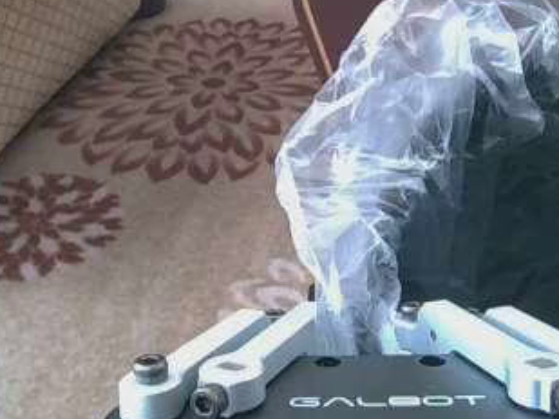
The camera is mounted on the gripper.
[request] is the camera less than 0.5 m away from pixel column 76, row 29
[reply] no
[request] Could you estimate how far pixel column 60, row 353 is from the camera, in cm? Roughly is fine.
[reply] Roughly 76 cm from the viewpoint.
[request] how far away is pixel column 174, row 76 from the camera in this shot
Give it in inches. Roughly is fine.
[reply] It's roughly 49 in from the lens.
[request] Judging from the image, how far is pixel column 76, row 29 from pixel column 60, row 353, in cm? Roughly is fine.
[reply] I get 58 cm.
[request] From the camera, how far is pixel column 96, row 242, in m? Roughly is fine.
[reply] I'd say 0.90 m.
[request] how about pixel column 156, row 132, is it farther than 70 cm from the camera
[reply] yes
